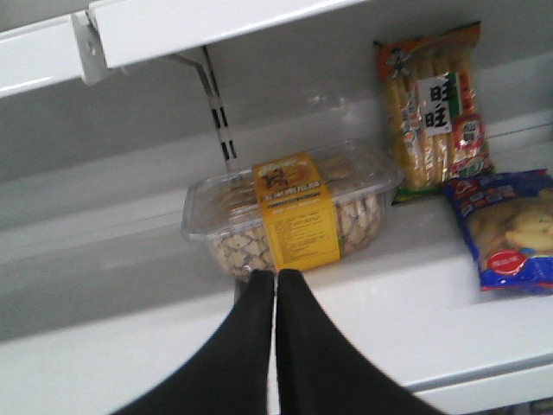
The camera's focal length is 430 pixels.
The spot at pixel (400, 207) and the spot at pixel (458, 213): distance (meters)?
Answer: 0.087 m
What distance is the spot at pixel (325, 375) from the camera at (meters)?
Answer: 0.069 m
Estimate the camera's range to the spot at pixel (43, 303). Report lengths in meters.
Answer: 0.563 m
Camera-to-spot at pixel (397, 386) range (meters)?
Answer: 0.067 m
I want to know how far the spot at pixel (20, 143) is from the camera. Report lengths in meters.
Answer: 0.612 m
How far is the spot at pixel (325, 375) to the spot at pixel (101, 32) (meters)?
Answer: 0.190 m
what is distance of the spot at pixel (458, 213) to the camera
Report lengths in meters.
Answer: 0.480 m
